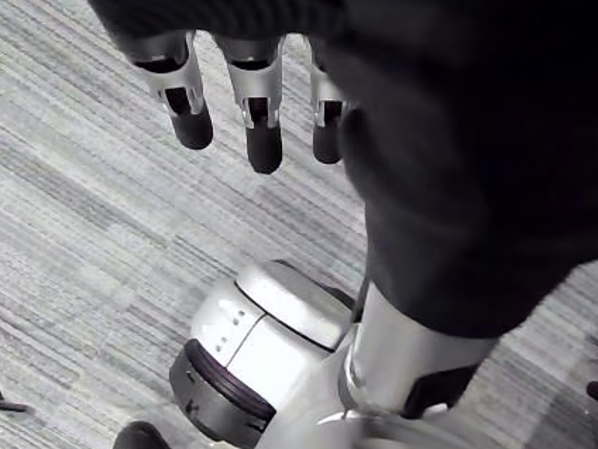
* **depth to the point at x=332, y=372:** 7.8 inches
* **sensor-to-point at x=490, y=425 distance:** 23.3 inches
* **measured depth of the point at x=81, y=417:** 22.5 inches
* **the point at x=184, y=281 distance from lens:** 22.3 inches
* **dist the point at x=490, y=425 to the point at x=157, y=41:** 26.1 inches
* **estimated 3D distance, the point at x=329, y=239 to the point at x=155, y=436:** 13.5 inches
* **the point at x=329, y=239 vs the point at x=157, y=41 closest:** the point at x=157, y=41
